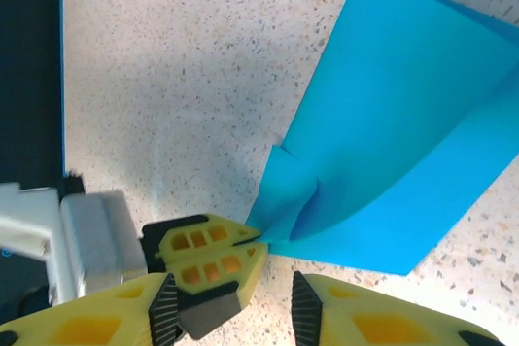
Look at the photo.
Is the paper at <418, 108> leftward or rightward of the gripper?
Options: left | right
right
Should the arm shift up or down, in the image from its camera, to be aimed at the paper at <418, 108>?
Options: up | down
up
Teleop check — nudging the hand 10 cm forward, would it still be short of the paper at <418, 108>?
Options: Yes | No
No
